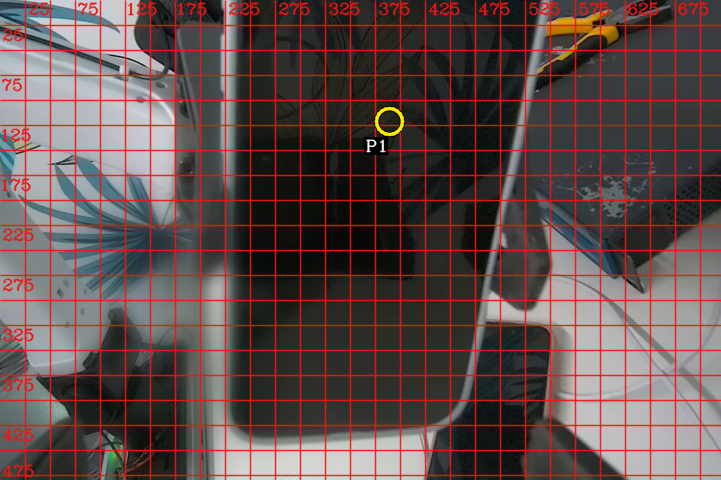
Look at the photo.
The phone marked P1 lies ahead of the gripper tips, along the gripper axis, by 40 mm.
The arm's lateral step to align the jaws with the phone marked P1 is 19 mm right.
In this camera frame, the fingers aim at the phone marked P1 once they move up.
